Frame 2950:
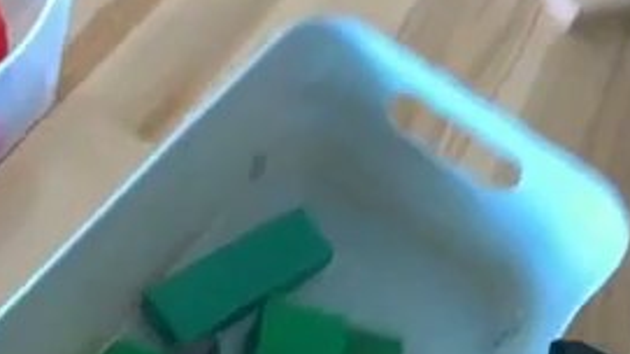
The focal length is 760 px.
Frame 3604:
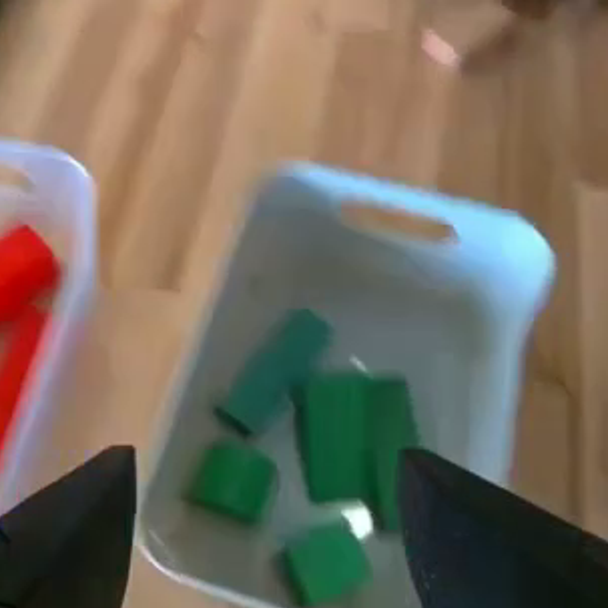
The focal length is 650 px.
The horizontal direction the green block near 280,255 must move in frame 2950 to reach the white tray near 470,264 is right.
